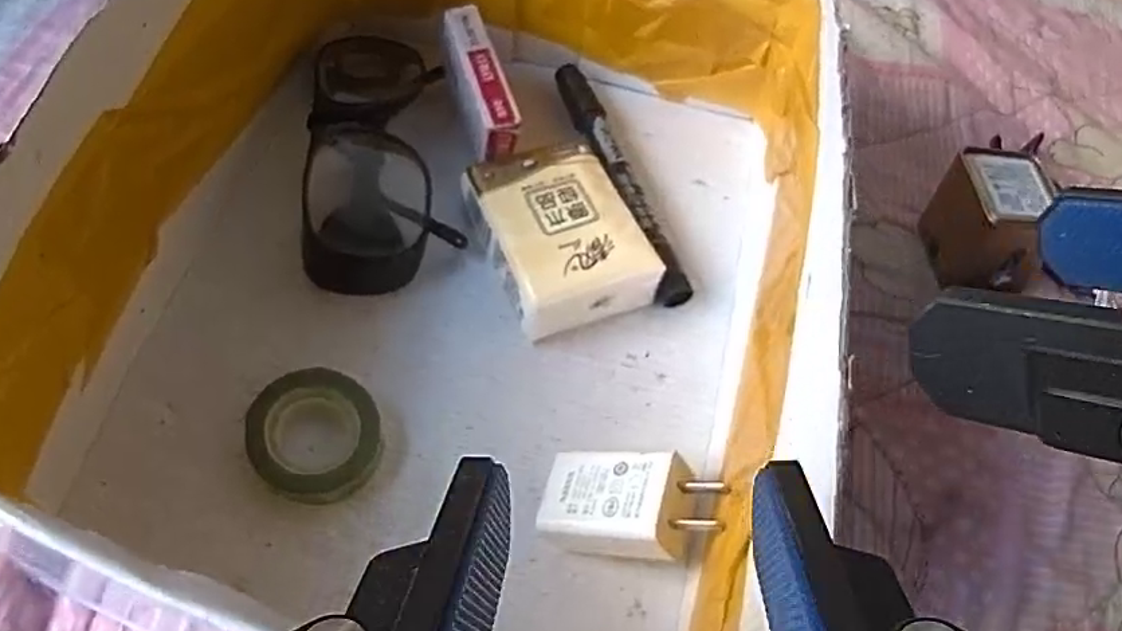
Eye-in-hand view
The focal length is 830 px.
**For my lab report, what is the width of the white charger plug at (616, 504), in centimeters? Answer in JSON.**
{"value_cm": 3.3}

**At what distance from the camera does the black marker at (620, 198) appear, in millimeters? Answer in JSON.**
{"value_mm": 325}

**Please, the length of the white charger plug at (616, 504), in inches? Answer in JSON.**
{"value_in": 1.9}

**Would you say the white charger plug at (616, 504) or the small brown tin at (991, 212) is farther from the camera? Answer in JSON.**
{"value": "small brown tin"}

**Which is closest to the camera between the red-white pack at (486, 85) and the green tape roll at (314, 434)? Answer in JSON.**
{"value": "green tape roll"}

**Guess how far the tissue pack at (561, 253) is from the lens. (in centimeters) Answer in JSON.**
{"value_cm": 30.2}

